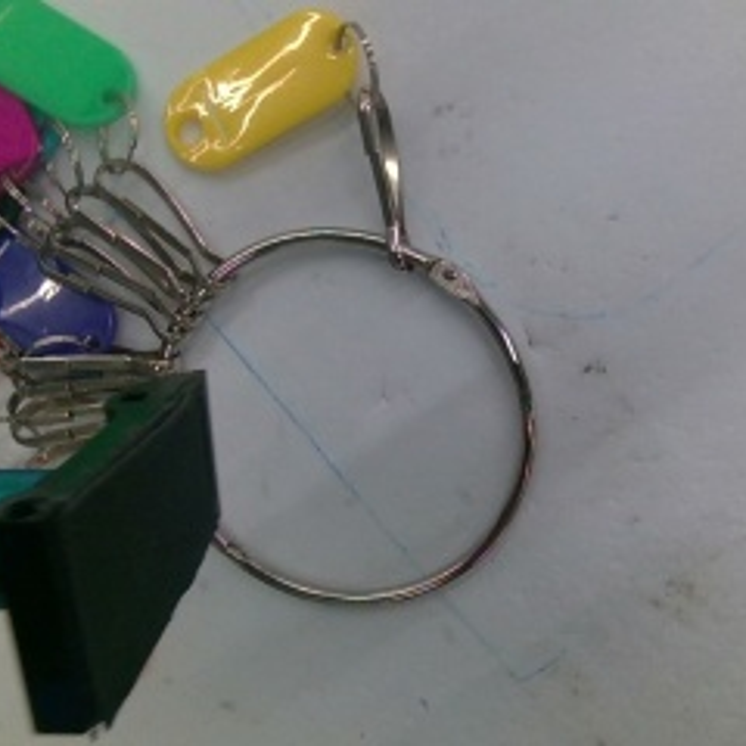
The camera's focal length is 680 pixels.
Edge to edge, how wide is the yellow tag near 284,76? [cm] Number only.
2.0

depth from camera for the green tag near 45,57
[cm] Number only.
15.2

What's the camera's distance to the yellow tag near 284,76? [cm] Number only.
14.8

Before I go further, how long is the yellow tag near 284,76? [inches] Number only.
1.8

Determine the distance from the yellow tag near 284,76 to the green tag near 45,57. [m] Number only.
0.056

